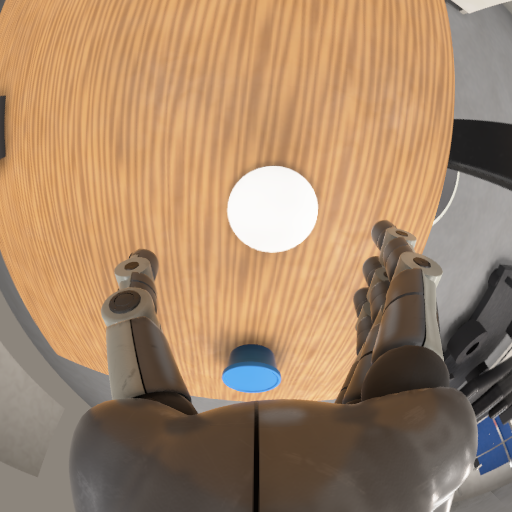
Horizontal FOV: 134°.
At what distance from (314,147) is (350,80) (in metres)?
0.097

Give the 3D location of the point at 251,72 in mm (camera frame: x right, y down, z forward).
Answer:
(-5, -195, 175)

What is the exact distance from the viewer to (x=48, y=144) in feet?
0.637

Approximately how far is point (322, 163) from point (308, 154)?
0.019m

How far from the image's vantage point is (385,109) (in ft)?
0.606

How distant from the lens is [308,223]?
0.252 m

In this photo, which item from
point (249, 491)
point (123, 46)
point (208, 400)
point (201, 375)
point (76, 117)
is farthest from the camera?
point (208, 400)

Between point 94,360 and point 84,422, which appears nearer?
point 84,422

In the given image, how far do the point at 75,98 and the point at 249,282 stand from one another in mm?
372

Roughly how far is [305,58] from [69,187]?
0.356 metres

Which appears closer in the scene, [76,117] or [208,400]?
[76,117]

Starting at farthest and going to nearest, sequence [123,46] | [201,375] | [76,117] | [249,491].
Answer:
[201,375]
[76,117]
[123,46]
[249,491]

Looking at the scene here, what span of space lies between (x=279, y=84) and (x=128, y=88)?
0.178 metres

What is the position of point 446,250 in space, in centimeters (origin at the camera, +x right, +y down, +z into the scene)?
(128.8, -3.7, 108.4)

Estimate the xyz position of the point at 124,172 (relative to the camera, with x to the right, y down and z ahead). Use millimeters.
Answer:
(-166, -105, 228)

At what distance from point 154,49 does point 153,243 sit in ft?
0.838

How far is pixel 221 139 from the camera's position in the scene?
8.40 inches

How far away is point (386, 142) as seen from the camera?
0.205 meters

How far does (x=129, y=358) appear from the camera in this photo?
6.5 centimetres

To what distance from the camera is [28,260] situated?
29.7 centimetres

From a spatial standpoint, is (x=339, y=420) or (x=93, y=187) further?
(x=93, y=187)

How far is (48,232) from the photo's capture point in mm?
266

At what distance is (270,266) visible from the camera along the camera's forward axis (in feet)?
0.951
